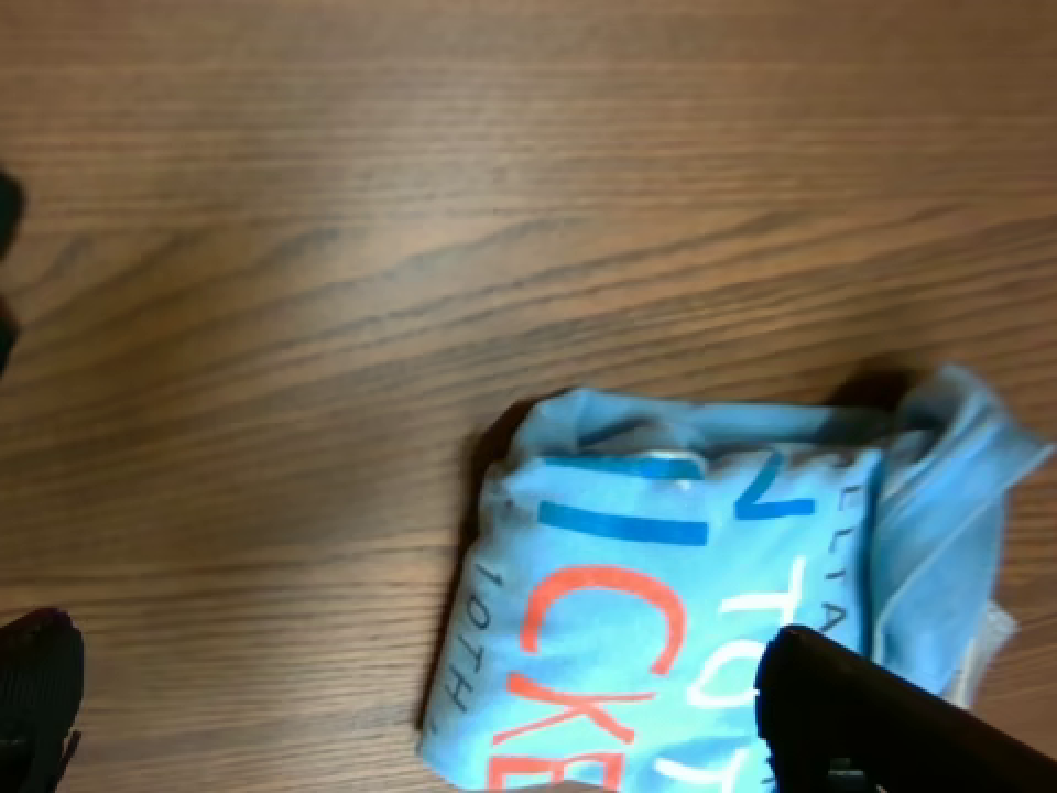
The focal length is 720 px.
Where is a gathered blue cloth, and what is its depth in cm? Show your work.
Location: (699, 525)
Opposite edges: (454, 604), (996, 569)
Apparent size = √((996 − 454)² + (604 − 569)²) = 543 px
Actual size ≈ 18.8 cm
Depth = focal length × actual size ÷ apparent size = 720 × 18.8 ÷ 543 = 24.9 cm
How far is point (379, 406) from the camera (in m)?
0.27
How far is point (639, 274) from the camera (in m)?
0.28
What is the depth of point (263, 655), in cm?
27.9
